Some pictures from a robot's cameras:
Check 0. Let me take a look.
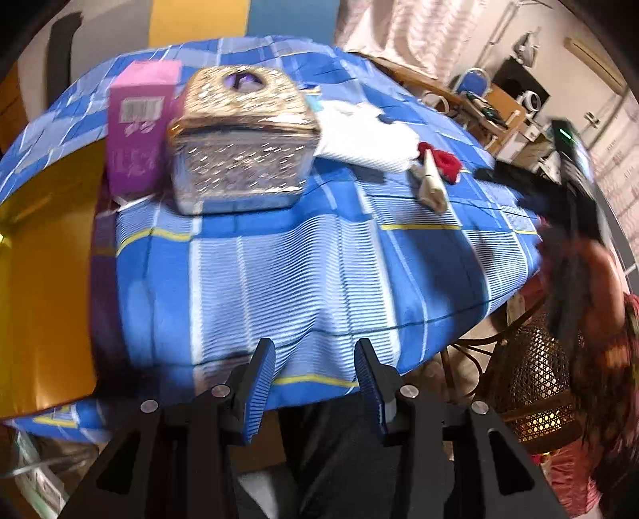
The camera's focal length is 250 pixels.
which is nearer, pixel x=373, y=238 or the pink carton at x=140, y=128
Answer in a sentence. Out of pixel x=373, y=238 and the pink carton at x=140, y=128, closest to the camera is the pink carton at x=140, y=128.
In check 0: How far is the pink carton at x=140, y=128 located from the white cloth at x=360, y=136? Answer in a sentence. The segment joining the pink carton at x=140, y=128 and the white cloth at x=360, y=136 has a length of 23.0 cm.
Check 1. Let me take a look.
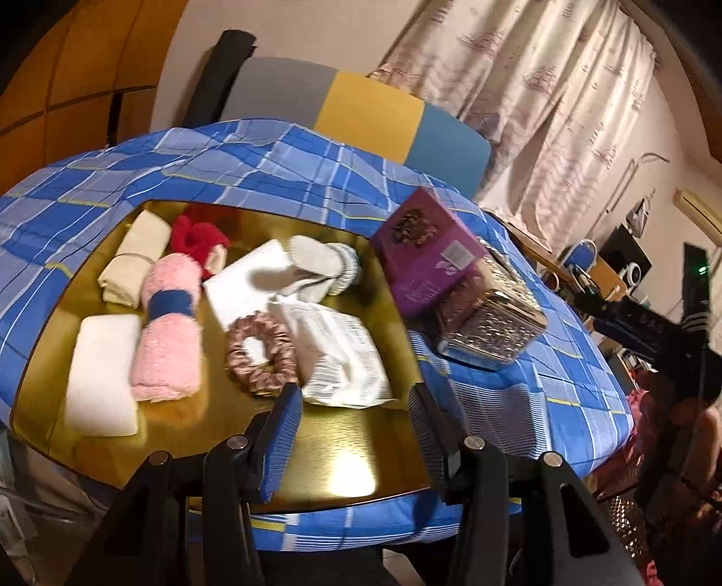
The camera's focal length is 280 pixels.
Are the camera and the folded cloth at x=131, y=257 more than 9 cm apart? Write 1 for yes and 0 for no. 1
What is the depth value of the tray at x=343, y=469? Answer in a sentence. Seen from the camera, the tray at x=343, y=469 lies at a depth of 17.6 cm.
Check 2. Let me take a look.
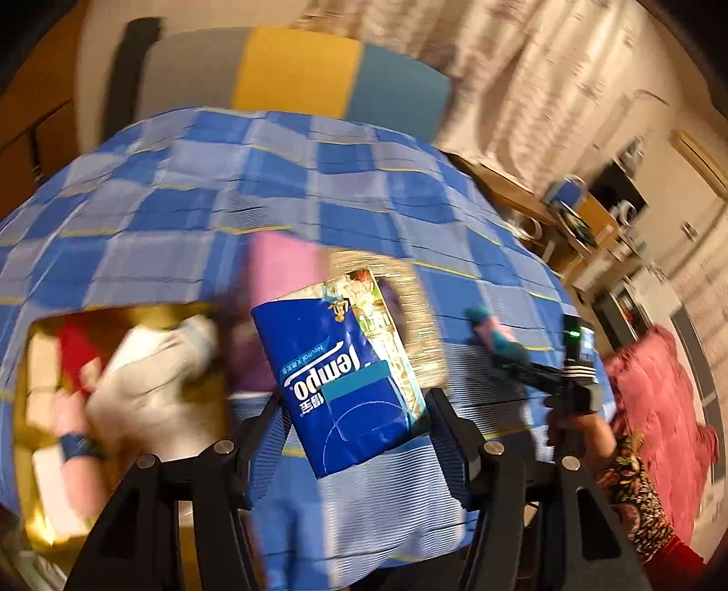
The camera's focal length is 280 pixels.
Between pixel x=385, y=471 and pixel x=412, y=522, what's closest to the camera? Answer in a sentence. The nearer to the camera, of pixel x=385, y=471 and pixel x=412, y=522, is pixel x=412, y=522.
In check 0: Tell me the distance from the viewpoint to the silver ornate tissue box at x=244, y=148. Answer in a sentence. As far as I can tell, the silver ornate tissue box at x=244, y=148 is 15.8 cm from the camera.
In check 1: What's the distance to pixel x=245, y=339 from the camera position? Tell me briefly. Pixel x=245, y=339 sits 21.1 cm from the camera.
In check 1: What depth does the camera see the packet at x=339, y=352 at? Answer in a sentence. Relative to the camera, the packet at x=339, y=352 sits at a depth of 20.4 cm.
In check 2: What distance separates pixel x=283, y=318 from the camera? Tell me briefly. The camera sees pixel x=283, y=318 at a depth of 11.0 cm.
